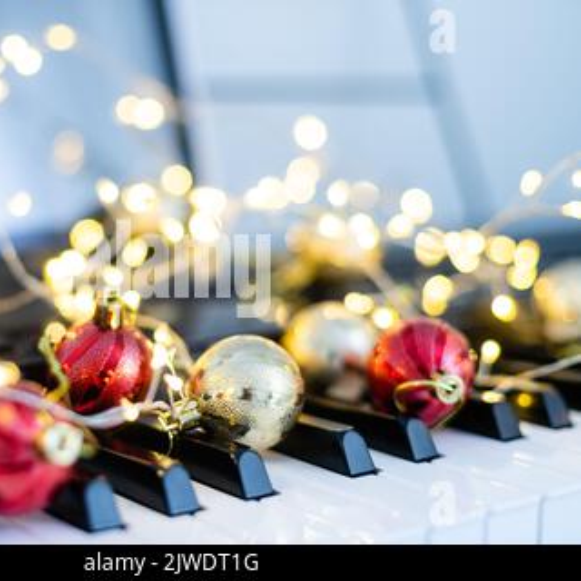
**Question:** What's the range from the camera to the gold christmas bauble near <247, 391>? Tell me briefly.
**Answer:** Estimated at 445 millimeters.

**Question:** How wide should I open the fingers to get around the gold christmas bauble near <247, 391>? Answer in a sentence.
**Answer:** I'd estimate 30 millimeters.

**Question:** How far away from the viewer does the ornament hanging loop near <438, 389> sit? Answer in a sentence.
**Answer:** It's roughly 468 millimeters from the lens.

